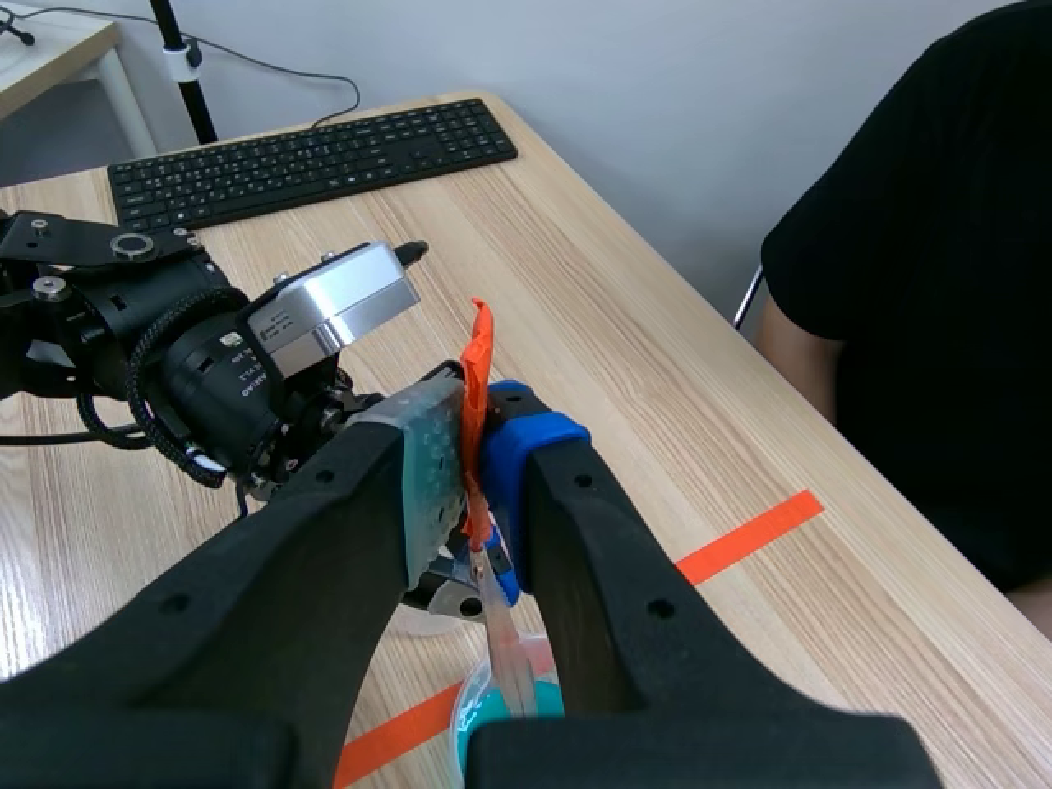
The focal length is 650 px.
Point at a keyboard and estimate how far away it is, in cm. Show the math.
Position in the image: (217, 184)
Endpoints: (115, 204), (501, 131)
Apparent span = sqrt((501 - 115)^2 + (204 - 131)^2) = 393 px
True span ≈ 41.7 cm
Depth = focal length * true span / apparent span = 650 * 41.7 / 393 = 69.0 cm
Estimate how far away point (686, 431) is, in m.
0.528
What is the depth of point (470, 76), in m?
0.836
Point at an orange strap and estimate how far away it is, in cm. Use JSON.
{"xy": [477, 411], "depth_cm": 12.2}
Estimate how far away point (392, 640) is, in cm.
40.8
